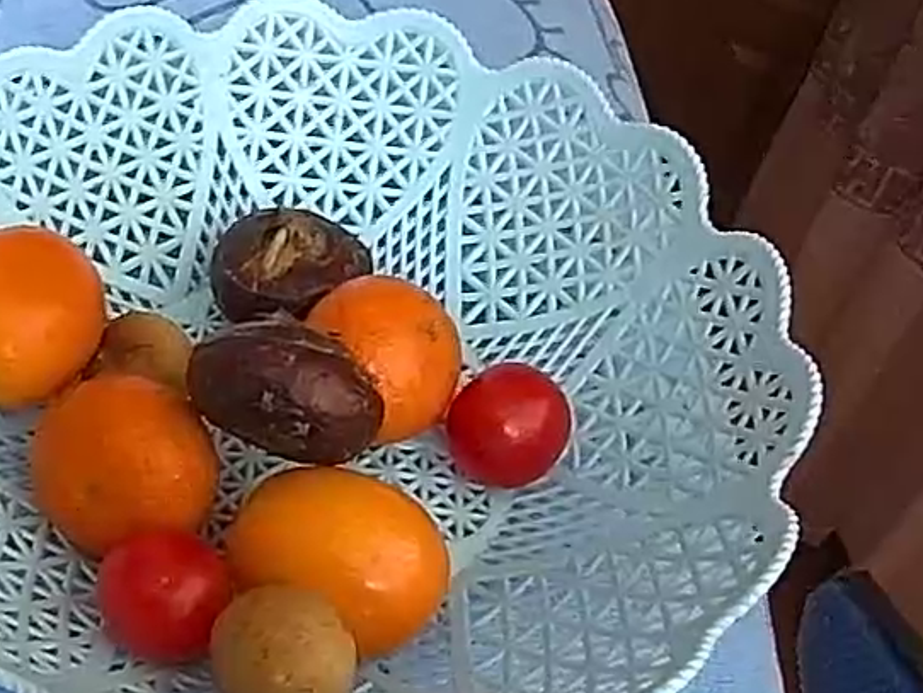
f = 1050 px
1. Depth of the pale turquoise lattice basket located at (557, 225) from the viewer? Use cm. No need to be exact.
28
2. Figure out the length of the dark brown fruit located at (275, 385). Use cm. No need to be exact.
4
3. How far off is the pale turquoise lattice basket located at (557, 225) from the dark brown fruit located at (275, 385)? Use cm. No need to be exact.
11
